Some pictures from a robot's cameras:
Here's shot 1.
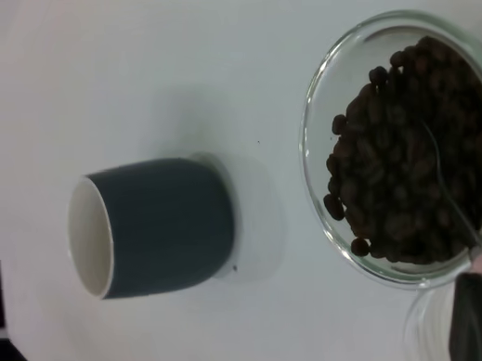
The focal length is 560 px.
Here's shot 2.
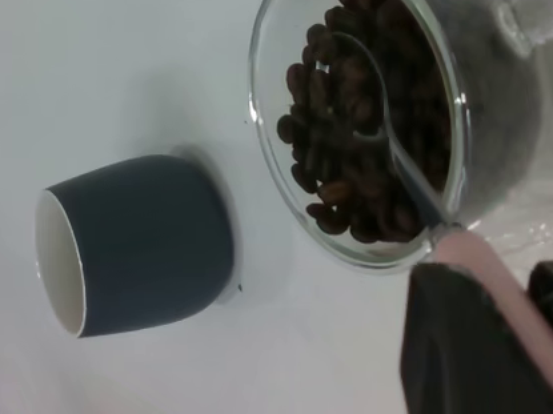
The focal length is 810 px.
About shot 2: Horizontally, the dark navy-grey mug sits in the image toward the left.
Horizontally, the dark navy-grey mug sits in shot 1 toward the left.
